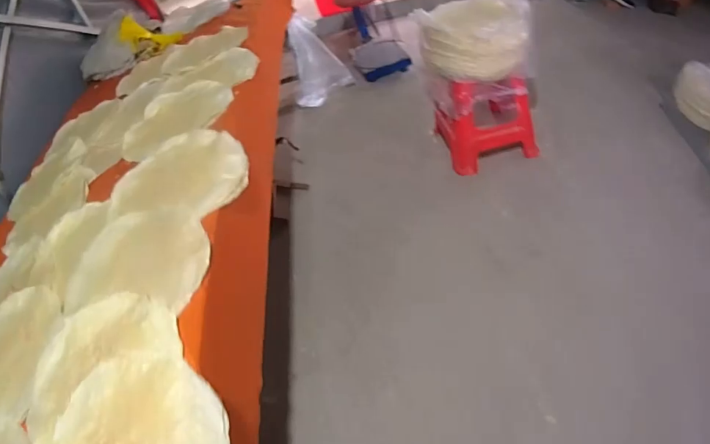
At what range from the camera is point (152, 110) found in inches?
50.57

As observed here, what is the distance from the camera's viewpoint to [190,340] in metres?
0.686

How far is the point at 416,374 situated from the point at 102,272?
2.895ft

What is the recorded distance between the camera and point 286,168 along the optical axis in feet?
7.132

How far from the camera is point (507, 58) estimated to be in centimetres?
144.2

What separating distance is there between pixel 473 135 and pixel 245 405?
137.7 centimetres

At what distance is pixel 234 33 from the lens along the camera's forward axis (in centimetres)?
160.0

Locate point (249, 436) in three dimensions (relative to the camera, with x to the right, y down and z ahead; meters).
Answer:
(-0.194, 0.389, 0.744)

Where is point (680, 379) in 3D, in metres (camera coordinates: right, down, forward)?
(0.974, 0.418, 1.018)

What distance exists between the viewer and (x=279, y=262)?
1.764 meters

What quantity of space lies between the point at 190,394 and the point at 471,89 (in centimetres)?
138.0

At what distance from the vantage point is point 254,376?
0.847 meters

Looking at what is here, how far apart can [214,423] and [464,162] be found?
146.9 cm

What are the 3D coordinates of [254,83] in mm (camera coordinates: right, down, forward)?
(-291, -417, 1280)

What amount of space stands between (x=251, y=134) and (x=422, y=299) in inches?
28.71

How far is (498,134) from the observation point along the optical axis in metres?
1.737

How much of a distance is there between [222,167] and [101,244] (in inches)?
13.01

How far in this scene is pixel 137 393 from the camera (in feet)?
2.046
